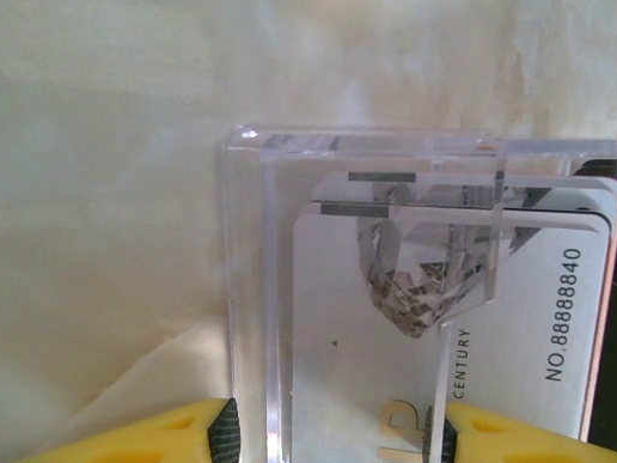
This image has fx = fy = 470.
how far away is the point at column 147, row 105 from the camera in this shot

Its depth is about 7.8 cm.

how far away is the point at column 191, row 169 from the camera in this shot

Its depth is about 8.5 cm.

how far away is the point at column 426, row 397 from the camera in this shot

Its depth is about 8.8 cm.

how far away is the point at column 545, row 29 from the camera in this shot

Its depth is about 15.8 cm.

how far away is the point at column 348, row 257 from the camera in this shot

Its depth is about 8.7 cm.

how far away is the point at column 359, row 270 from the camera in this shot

Its depth is about 8.7 cm.

